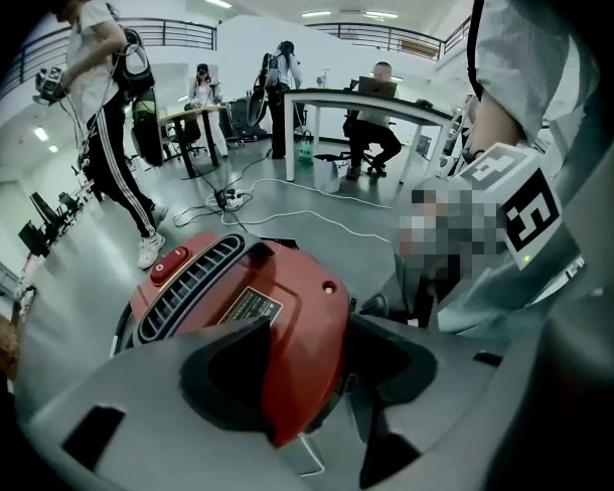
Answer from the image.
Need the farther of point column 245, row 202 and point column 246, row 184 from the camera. point column 246, row 184
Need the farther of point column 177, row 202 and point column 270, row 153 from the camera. point column 270, row 153
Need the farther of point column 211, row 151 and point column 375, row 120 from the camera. point column 211, row 151
